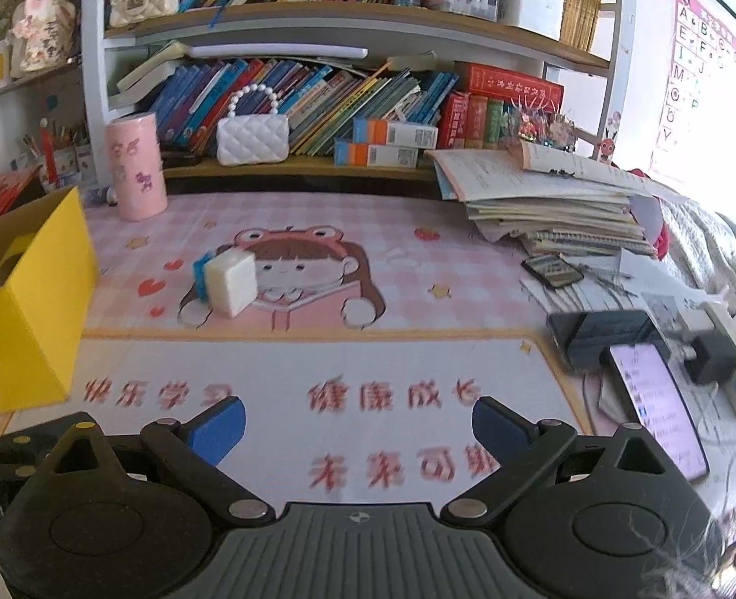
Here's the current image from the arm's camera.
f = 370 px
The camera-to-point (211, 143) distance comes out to 61 cm.
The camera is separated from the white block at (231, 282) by 32 cm.
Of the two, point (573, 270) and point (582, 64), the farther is point (582, 64).
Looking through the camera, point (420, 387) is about 29 cm away.
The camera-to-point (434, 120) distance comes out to 64 cm.
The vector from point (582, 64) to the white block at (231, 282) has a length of 76 cm.
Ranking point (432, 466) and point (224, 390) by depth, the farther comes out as point (224, 390).
